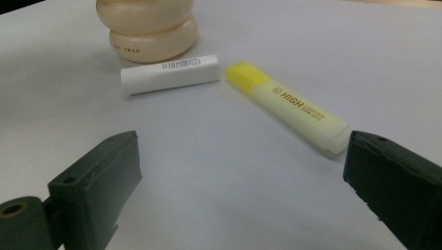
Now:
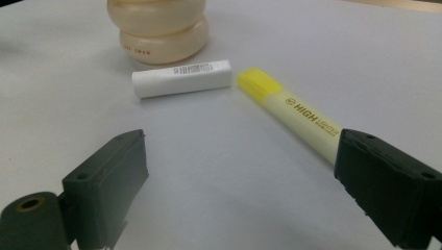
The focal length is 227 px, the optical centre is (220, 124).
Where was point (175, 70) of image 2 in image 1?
[164, 65]
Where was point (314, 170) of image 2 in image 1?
[302, 154]
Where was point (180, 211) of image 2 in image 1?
[169, 199]
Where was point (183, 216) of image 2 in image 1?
[172, 203]
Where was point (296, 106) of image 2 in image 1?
[283, 94]
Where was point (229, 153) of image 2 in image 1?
[218, 142]
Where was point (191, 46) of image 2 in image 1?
[180, 44]
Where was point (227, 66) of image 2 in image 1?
[215, 60]
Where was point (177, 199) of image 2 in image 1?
[166, 188]
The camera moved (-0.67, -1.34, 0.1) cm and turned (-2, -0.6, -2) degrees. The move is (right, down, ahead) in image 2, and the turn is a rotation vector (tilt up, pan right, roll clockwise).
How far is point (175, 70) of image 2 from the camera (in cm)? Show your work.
In image 1: (164, 65)
Lens distortion: small
Corrected for the turn = (164, 65) rotated by (2, 0.6, 2) degrees = (168, 55)
Shift in y = 55 - 70 = -15 px
Pixels from centre = 55 - 124 = -69 px
Depth = (focal length * move down - pixels from centre * move ahead) / shift = (227 * (-1.34) - (-69) * 0.1) / (-15) = (-304.18 - (-6.9)) / (-15) = -297.28 / (-15) = 19.8 cm
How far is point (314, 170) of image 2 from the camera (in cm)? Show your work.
In image 1: (302, 154)
Lens distortion: small
Corrected for the turn = (302, 154) rotated by (2, 0.6, 2) degrees = (303, 149)
Shift in y = 149 - 170 = -21 px
Pixels from centre = 149 - 124 = 25 px
Depth = (focal length * move down - pixels from centre * move ahead) / shift = (227 * (-1.34) - 25 * 0.1) / (-21) = (-304.18 - 2.5) / (-21) = -306.68 / (-21) = 14.6 cm
